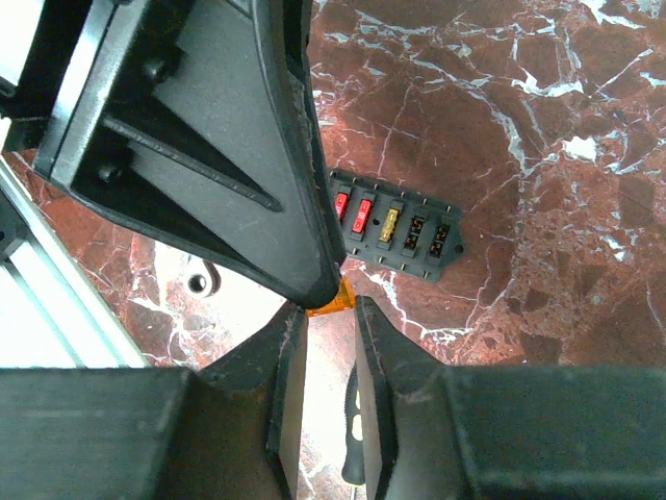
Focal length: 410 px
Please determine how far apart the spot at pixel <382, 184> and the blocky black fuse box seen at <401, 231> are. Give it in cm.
~3.9 cm
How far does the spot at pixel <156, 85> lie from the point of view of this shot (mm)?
~103 mm
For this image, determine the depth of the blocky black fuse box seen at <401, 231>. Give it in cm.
~24.2 cm
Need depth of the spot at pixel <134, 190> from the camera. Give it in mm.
~113 mm
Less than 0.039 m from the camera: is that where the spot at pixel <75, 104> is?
no
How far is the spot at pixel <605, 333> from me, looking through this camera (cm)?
~24.7 cm
